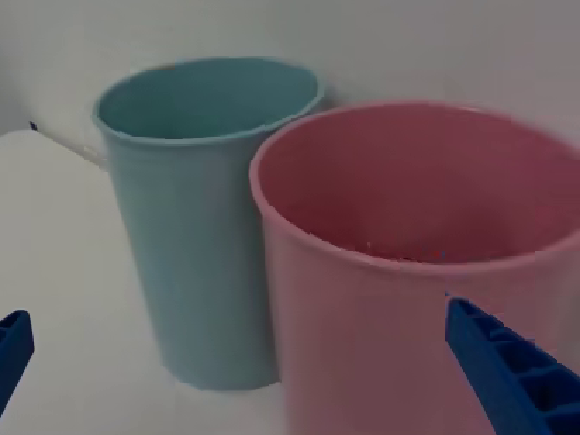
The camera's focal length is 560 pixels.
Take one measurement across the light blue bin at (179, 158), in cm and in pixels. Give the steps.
Real size ≈ 25.5 cm
Edge pixels: (165, 364), (216, 57)
Apparent size = √((216 − 165)² + (364 − 57)²) = 311 px
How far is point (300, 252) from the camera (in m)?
0.24
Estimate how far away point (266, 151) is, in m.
0.30
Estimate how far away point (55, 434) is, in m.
0.41
